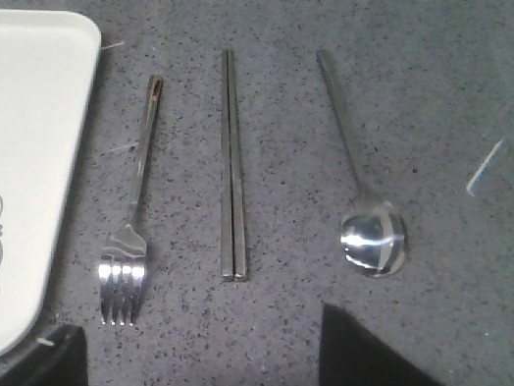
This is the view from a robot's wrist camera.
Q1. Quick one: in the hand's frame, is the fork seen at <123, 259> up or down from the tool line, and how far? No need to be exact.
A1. down 4 cm

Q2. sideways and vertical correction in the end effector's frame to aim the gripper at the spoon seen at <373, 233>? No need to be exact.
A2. right 10 cm; down 3 cm

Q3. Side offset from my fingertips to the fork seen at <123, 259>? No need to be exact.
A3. left 5 cm

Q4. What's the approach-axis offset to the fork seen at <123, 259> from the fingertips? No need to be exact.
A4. 14 cm

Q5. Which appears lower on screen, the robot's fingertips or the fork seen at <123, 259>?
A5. the robot's fingertips

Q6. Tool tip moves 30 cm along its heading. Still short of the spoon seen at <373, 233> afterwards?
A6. no

